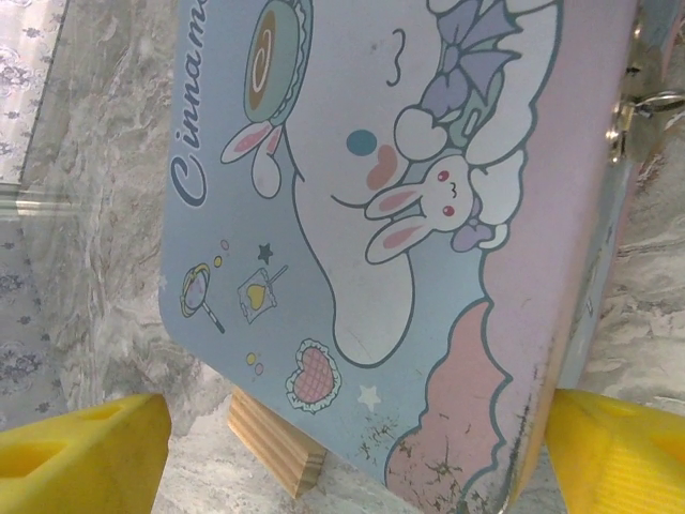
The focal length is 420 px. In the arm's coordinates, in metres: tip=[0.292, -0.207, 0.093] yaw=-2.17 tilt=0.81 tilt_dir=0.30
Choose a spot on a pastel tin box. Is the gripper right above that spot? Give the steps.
Pastel tin box: pixel (353, 213)
Going straight down, the gripper lands at: (357, 414)
Error right in the picture ≈ 0.002 m
Error up in the picture ≈ 0.045 m
Picture right, in the arm's axes = (cos(yaw), sin(yaw)) = (cos(-2.17), sin(-2.17)) = (-0.564, -0.826)
Picture up, in the arm's axes = (-sin(yaw), cos(yaw)) = (0.826, -0.564)
Move = error right * picture right + error up * picture up = 0.002 * (-0.564, -0.826) + 0.045 * (0.826, -0.564) = (0.036, -0.027) m
Goal = tip + move = (0.292, -0.207) + (0.036, -0.027) = (0.328, -0.234) m
Length of the move = sqrt(0.036^2 + (-0.027)^2) = 0.045 m
Lined up (within 0.02 m)? 0.045 >= 0.02, so no
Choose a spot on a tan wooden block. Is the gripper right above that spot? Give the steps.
Tan wooden block: pixel (273, 444)
Going straight down, the gripper lands at: (357, 414)
Error right in the picture ≈ -0.104 m
Error up in the picture ≈ -0.055 m
Picture right, in the arm's axes = (cos(yaw), sin(yaw)) = (cos(-2.17), sin(-2.17)) = (-0.564, -0.826)
Picture up, in the arm's axes = (-sin(yaw), cos(yaw)) = (0.826, -0.564)
Move = error right * picture right + error up * picture up = -0.104 * (-0.564, -0.826) + (-0.055) * (0.826, -0.564) = (0.013, 0.117) m
Goal = tip + move = (0.292, -0.207) + (0.013, 0.117) = (0.305, -0.090) m
Length of the move = sqrt(0.013^2 + 0.117^2) = 0.118 m
Lined up (within 0.02 m)? 0.118 >= 0.02, so no
